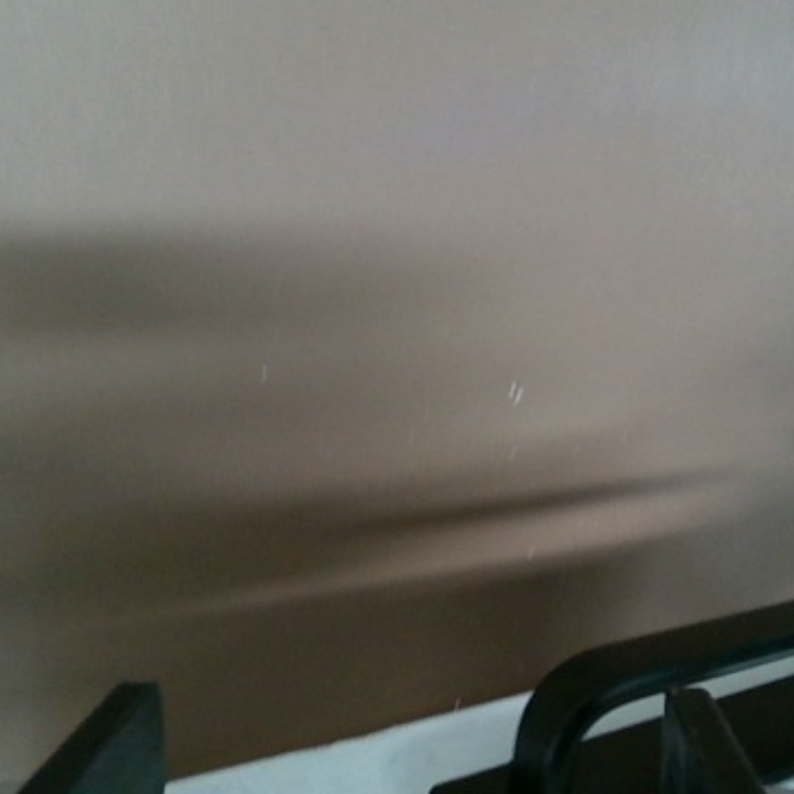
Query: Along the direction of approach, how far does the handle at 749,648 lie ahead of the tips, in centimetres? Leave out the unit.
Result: 6.8
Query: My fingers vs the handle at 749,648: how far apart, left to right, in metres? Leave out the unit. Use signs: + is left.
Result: -0.087
